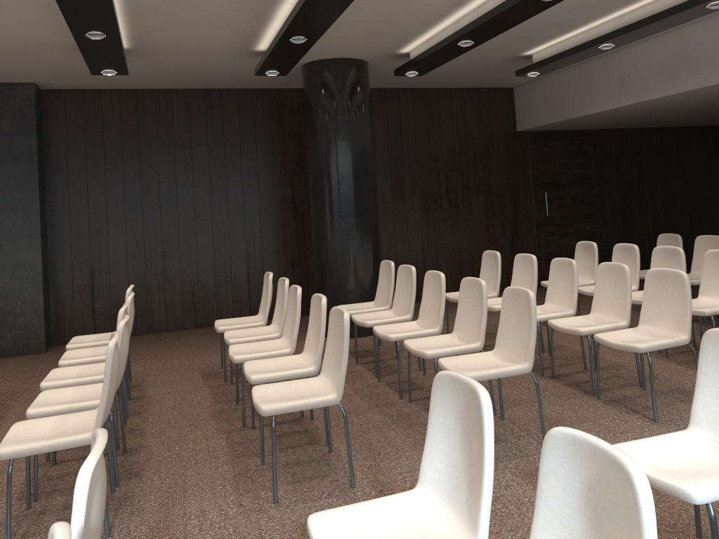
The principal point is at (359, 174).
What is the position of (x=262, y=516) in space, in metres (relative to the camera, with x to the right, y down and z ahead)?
(-0.48, 1.67, 3.01)

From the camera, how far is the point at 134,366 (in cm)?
622

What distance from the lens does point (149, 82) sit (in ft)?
25.0

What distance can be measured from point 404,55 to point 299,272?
3343mm

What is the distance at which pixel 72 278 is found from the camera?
7594 millimetres

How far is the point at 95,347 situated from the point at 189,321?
3083 millimetres

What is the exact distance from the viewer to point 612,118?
346 inches

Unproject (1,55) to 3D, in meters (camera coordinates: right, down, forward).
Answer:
(-3.50, -1.16, 6.01)

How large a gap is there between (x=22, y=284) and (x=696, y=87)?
773cm

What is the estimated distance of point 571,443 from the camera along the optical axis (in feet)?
5.03

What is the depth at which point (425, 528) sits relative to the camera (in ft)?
6.43

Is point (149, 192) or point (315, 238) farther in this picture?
point (149, 192)

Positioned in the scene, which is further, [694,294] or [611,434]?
[694,294]

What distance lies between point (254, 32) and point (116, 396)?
3.42m

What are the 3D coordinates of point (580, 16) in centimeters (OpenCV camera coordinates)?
(213, -152, 593)

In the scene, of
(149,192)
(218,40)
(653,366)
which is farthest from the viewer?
(149,192)

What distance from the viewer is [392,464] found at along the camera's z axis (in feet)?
11.5

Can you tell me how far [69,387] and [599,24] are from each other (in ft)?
18.6

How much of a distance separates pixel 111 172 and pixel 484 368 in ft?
19.0

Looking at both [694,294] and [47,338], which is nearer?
[47,338]

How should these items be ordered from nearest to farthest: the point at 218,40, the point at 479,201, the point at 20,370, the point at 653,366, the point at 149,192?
the point at 653,366
the point at 218,40
the point at 20,370
the point at 149,192
the point at 479,201

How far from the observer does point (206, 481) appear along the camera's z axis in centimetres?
344

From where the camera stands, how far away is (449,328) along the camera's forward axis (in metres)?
7.02
